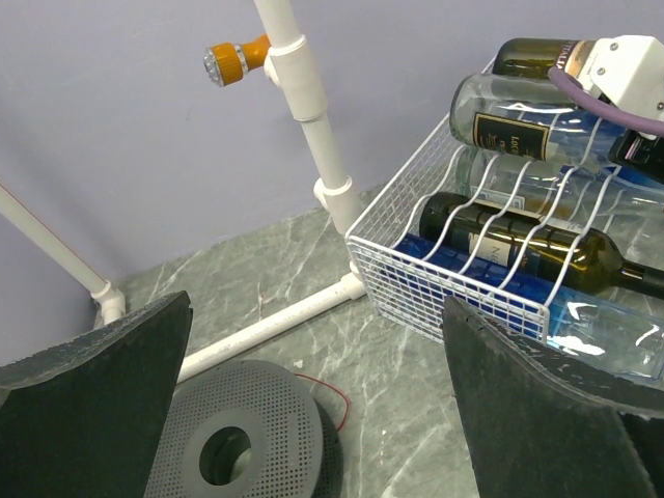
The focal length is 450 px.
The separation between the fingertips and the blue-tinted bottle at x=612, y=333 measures 353 mm.
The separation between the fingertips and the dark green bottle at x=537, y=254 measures 367 mm.
